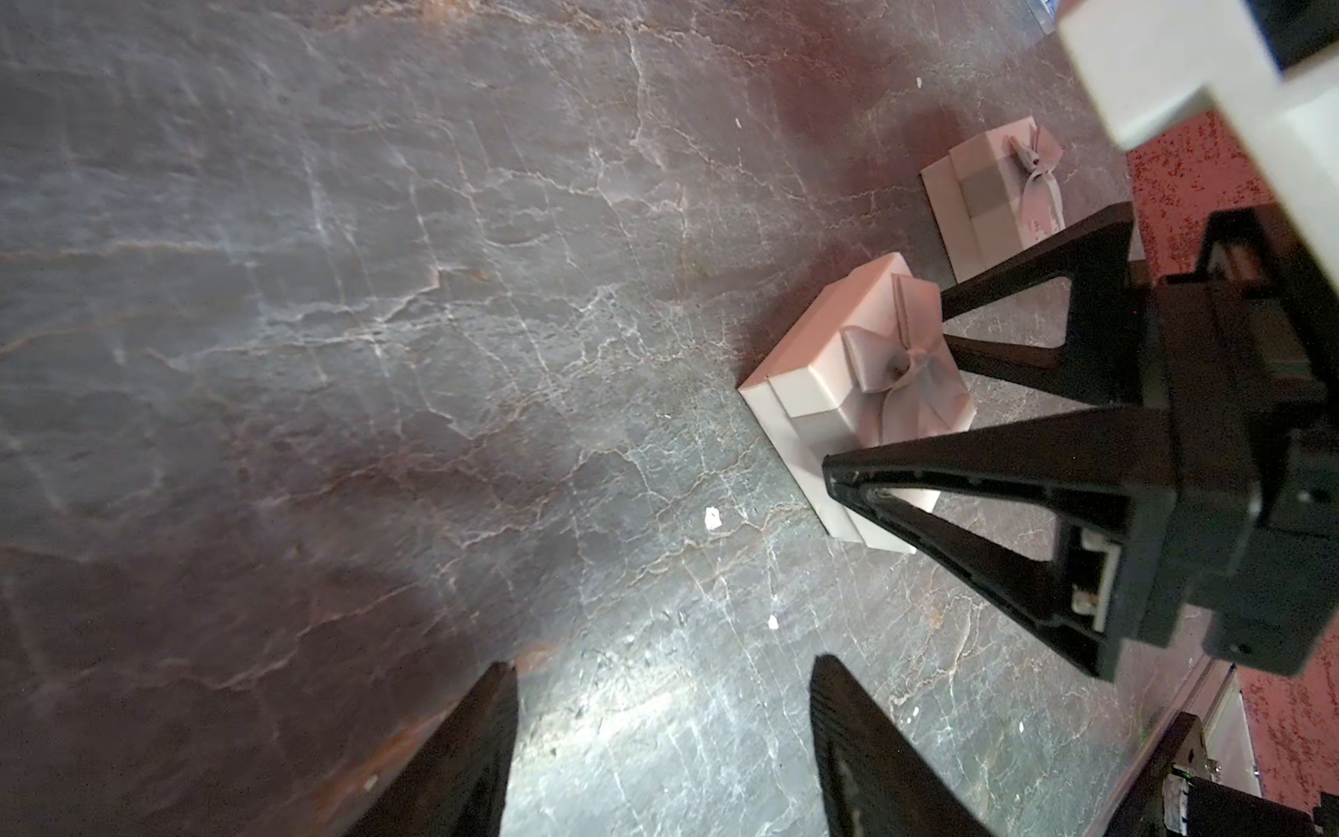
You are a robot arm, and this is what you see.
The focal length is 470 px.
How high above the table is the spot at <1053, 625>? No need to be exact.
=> 0.08 m
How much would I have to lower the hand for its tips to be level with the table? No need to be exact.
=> 0.04 m
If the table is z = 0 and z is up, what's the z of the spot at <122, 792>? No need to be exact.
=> 0.00 m
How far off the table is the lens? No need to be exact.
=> 0.13 m
